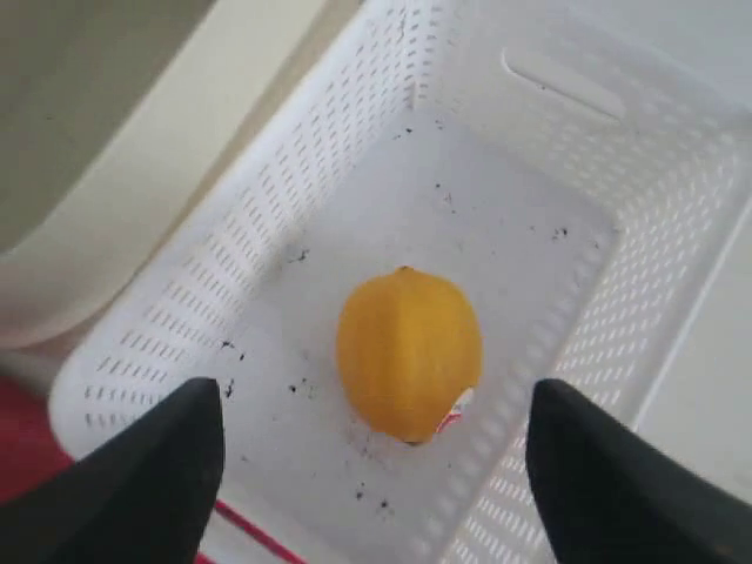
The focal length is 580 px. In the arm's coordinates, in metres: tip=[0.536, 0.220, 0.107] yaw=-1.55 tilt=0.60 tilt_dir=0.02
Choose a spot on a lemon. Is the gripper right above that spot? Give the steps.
Lemon: at (408, 334)
Where the gripper would land: (372, 413)
Offset right in the image ≈ 0.013 m
Offset up in the image ≈ 0.029 m
Image right, in the arm's axes = (cos(yaw), sin(yaw)) = (cos(-1.55), sin(-1.55)) = (0.021, -1.000)
Image up, in the arm's axes = (-sin(yaw), cos(yaw)) = (1.000, 0.021)
Move = offset right × image right + offset up × image up = 0.013 × (0.021, -1.000) + 0.029 × (1.000, 0.021) = (0.029, -0.012) m
Goal = tip + move = (0.536, 0.220) + (0.029, -0.012) = (0.565, 0.208) m
Distance to move = √(0.029² + (-0.012)²) = 0.031 m
Lined up (within 0.02 m)? 0.031 ≥ 0.02, so no
